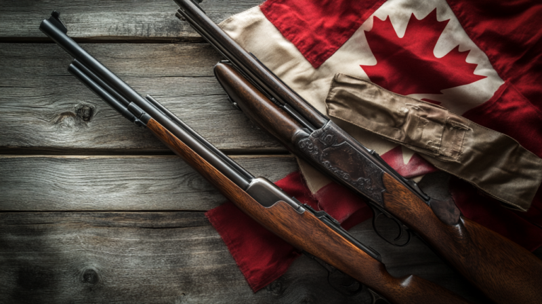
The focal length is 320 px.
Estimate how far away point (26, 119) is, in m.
0.579
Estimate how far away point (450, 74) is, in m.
0.516
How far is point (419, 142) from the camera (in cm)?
51.5
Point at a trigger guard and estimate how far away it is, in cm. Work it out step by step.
Location: (398, 225)
Edges: (372, 212), (409, 242)
Apparent size = √((409 − 372)² + (242 − 212)²) = 48 px
Real size ≈ 7.5 cm
Distance = focal length × real size / apparent size = 320 × 7.5 / 48 = 50.0 cm
